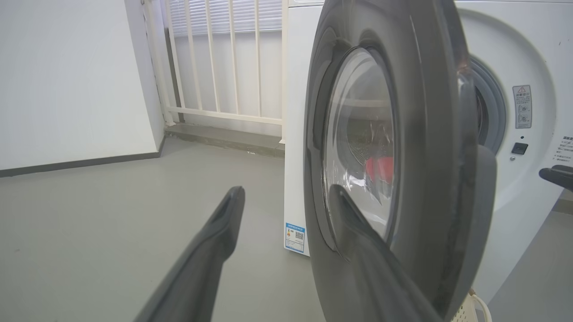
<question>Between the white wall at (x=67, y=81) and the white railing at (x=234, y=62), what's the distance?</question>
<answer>They're about 1.004 meters apart.</answer>
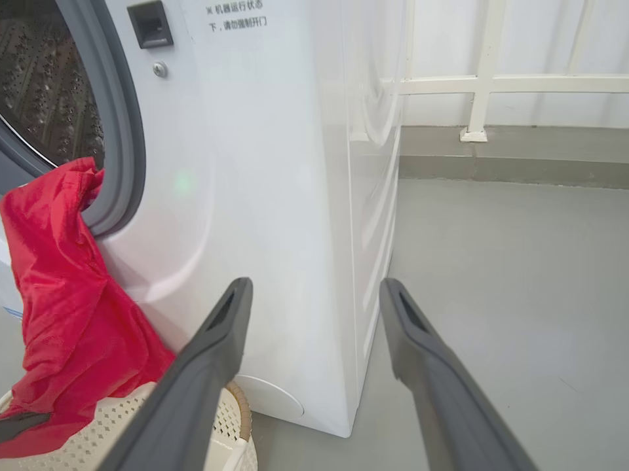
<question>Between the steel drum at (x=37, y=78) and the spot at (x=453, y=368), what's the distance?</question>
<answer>They're about 0.729 meters apart.</answer>
